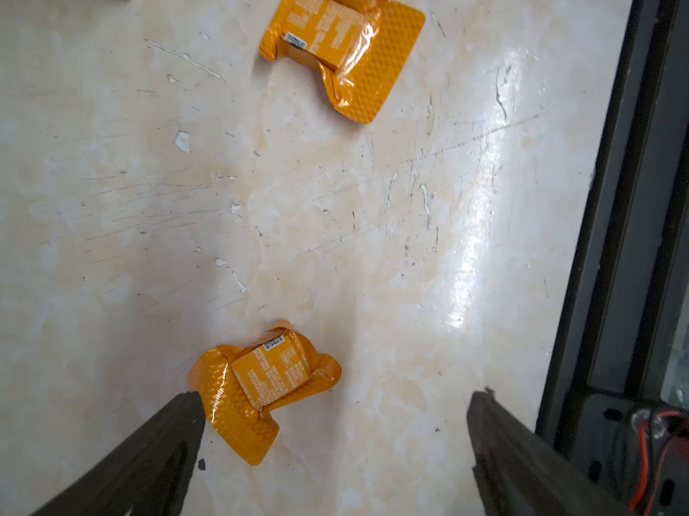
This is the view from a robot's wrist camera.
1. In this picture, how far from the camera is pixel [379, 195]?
Roughly 7.2in.
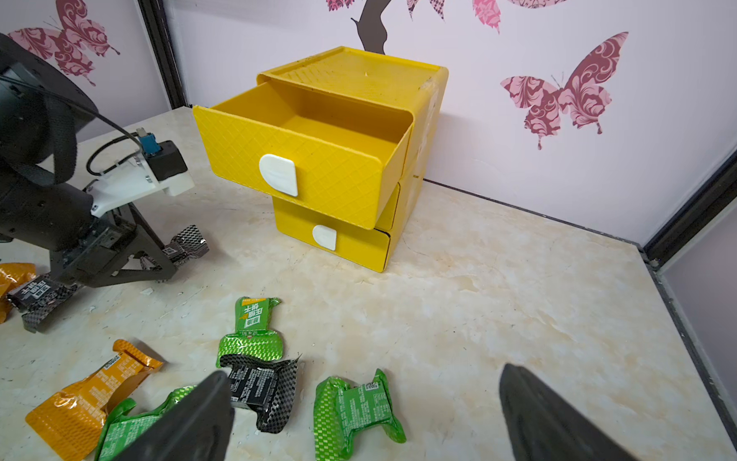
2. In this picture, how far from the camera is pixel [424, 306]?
Roughly 15.2in.
